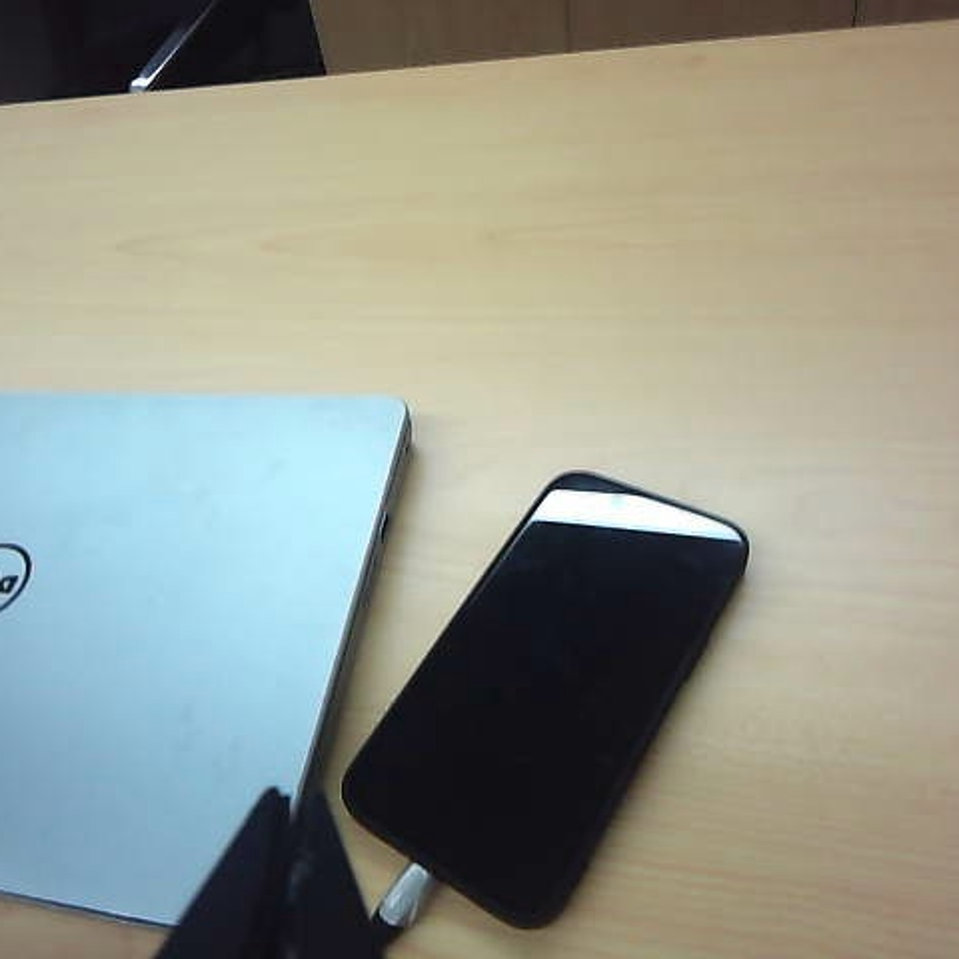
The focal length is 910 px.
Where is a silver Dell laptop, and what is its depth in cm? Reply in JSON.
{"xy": [94, 594], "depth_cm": 36.6}
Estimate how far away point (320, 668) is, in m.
0.322
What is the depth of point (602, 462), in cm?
38.7
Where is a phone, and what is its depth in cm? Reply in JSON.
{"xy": [494, 774], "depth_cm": 29.3}
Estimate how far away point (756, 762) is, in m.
0.290
